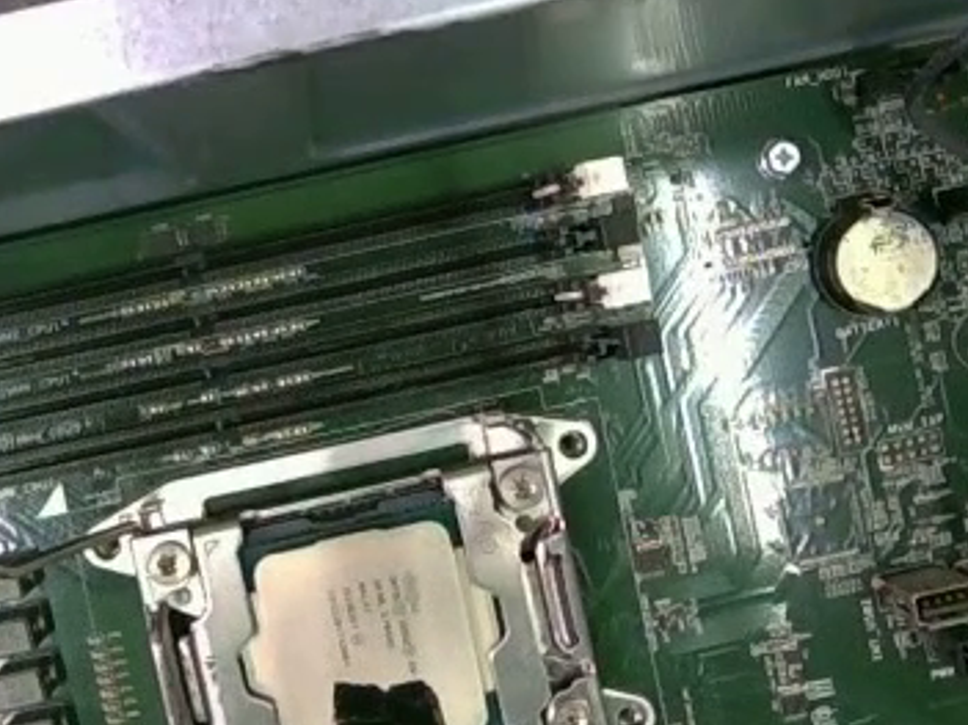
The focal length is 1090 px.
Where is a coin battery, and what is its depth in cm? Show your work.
Position in the image: (878, 257)
Edges: (814, 259), (936, 259)
Size in the image = 936 - 814 = 122 px
Actual size ≈ 2.3 cm
Distance = focal length × actual size / size in the image = 1090 × 2.3 / 122 = 20.5 cm
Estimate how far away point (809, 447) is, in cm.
21.6
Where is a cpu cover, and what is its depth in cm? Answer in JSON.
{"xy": [180, 646], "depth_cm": 21.2}
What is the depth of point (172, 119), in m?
0.143
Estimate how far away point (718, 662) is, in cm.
21.6
